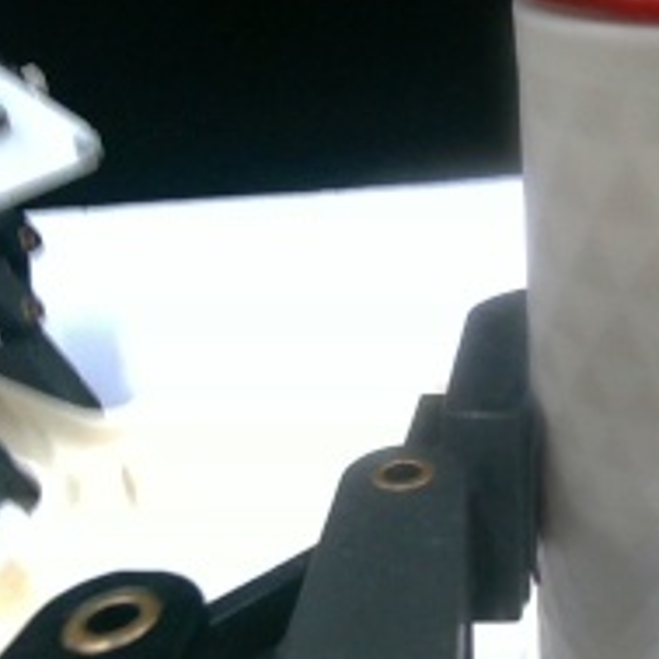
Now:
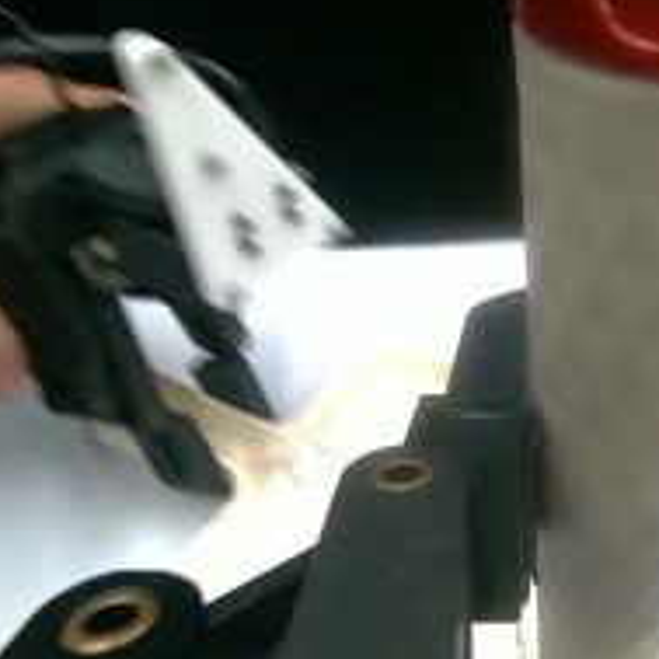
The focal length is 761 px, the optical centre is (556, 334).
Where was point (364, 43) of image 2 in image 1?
out of view
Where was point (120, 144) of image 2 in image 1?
out of view
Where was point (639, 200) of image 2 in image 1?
moved
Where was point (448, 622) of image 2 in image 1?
on the gripper
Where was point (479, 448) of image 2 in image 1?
on the gripper
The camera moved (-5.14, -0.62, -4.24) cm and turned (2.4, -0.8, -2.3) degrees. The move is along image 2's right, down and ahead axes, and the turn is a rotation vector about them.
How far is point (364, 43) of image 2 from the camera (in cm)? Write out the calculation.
Match in image 1: out of view, so can't triangulate
Estimated depth ≈ 61.3 cm
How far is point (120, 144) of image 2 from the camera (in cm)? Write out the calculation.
Match in image 1: out of view, so can't triangulate
Estimated depth ≈ 21.3 cm
